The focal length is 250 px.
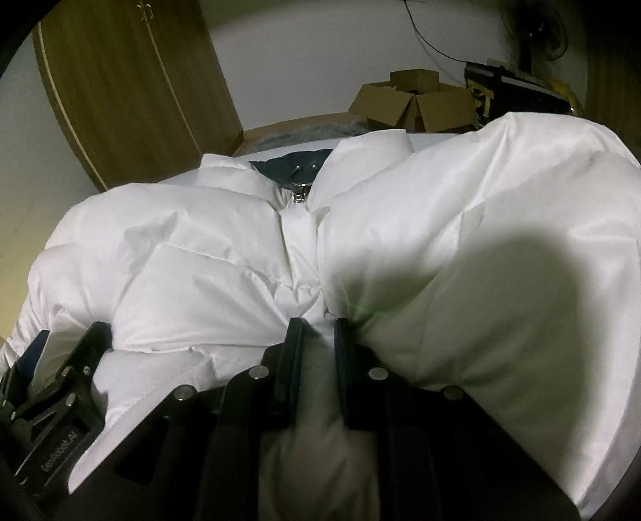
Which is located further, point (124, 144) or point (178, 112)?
point (178, 112)

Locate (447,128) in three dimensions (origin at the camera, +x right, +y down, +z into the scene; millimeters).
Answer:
(555, -573, 824)

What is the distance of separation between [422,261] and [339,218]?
49mm

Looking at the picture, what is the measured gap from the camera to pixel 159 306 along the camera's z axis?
115mm

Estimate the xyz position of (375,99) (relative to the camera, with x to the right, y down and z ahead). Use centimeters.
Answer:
(24.3, -68.1, 84.4)

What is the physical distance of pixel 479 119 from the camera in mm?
881

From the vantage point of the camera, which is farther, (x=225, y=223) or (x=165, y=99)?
(x=165, y=99)

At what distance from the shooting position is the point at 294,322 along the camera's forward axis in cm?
11.5

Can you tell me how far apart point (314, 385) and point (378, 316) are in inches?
1.80

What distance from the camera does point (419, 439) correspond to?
47 millimetres

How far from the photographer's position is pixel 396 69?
99.3 cm

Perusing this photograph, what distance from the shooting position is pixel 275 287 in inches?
5.17

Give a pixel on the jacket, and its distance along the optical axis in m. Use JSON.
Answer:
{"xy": [192, 248], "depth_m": 0.131}

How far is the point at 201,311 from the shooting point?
0.116 meters

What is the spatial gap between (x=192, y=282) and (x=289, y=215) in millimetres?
71

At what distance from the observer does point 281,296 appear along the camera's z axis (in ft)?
0.424

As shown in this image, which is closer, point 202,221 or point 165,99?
point 202,221

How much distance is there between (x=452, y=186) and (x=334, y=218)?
0.064 metres
